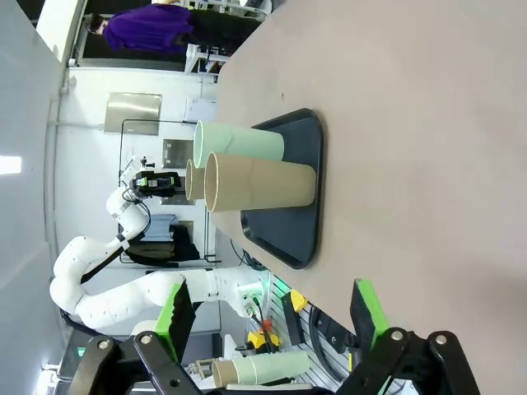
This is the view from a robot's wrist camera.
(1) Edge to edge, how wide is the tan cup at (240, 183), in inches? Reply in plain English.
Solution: The estimated width of the tan cup at (240, 183) is 2.7 inches.
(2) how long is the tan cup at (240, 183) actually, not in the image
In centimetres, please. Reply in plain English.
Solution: The physical length of the tan cup at (240, 183) comes to roughly 16.8 centimetres.
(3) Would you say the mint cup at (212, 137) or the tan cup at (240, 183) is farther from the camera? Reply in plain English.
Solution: From the camera's viewpoint, the farther of the mint cup at (212, 137) and the tan cup at (240, 183) is the mint cup.
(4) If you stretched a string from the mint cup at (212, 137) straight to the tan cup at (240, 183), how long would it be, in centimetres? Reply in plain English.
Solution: The estimated distance from the tan cup at (240, 183) to the mint cup at (212, 137) is 13.7 centimetres.
